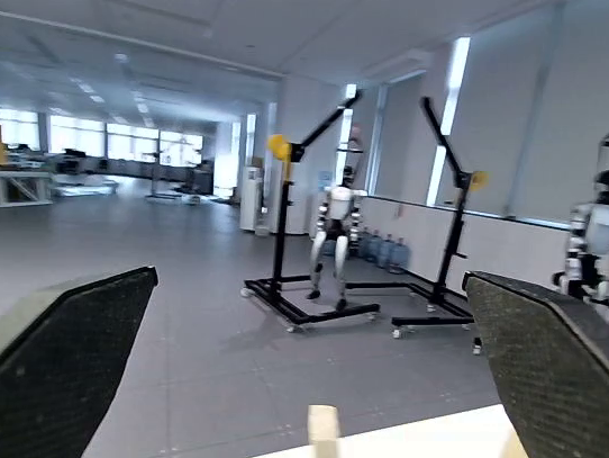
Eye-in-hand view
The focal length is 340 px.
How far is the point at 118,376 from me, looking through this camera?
It's 8.2cm away.
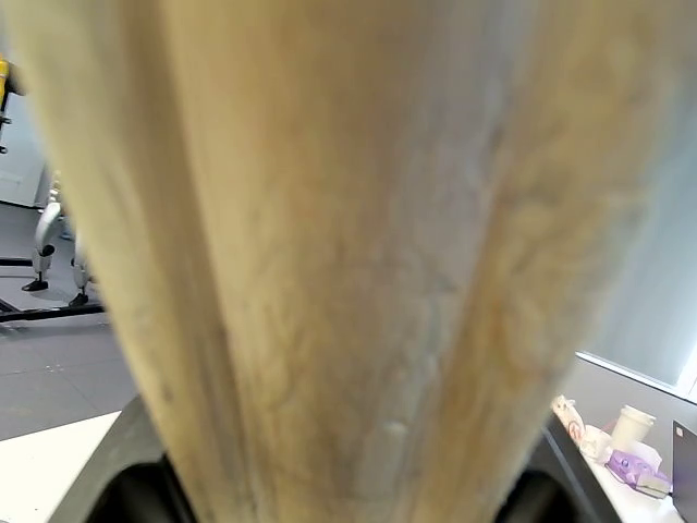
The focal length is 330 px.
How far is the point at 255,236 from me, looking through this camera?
It's 4.6cm away.
